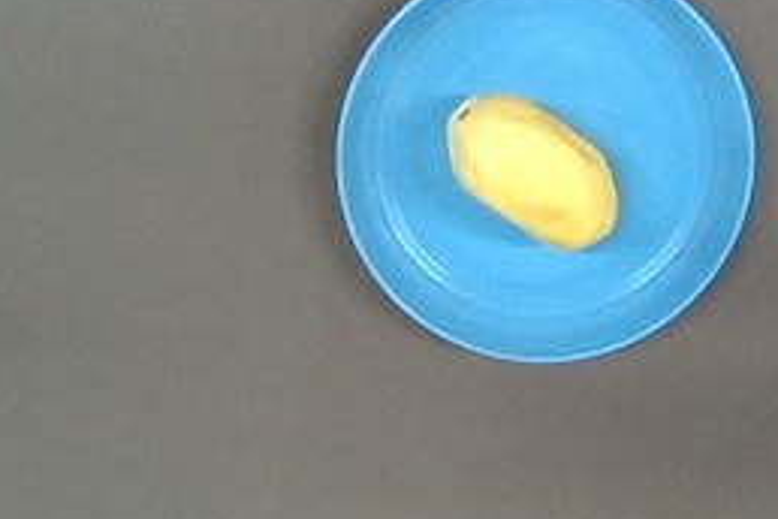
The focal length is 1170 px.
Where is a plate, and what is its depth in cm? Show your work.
Pixel: (652, 76)
Edge pixels: (336, 158), (755, 158)
Apparent size = 755 − 336 = 419 px
True size ≈ 20.0 cm
Distance from the camera = focal length × true size ÷ apparent size = 1170 × 20.0 ÷ 419 = 55.8 cm
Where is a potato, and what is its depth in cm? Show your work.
Pixel: (535, 167)
Edge pixels: (454, 117), (615, 224)
Apparent size = √((615 − 454)² + (224 − 117)²) = 193 px
True size ≈ 8.7 cm
Distance from the camera = focal length × true size ÷ apparent size = 1170 × 8.7 ÷ 193 = 52.7 cm
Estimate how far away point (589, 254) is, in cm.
57.6
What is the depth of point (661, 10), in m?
0.549
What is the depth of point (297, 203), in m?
0.574
